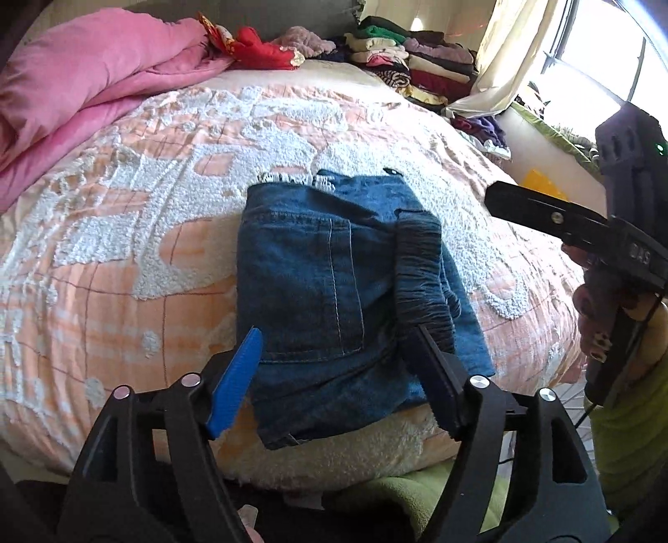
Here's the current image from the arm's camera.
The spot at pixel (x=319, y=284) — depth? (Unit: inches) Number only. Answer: 6.0
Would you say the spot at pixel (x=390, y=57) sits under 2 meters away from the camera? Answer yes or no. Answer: yes
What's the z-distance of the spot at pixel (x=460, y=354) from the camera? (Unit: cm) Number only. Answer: 17.9
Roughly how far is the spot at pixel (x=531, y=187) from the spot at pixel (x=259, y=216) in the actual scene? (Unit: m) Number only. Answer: 1.766
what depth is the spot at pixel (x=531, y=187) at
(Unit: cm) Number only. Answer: 124.0
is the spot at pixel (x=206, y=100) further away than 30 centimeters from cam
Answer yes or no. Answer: yes
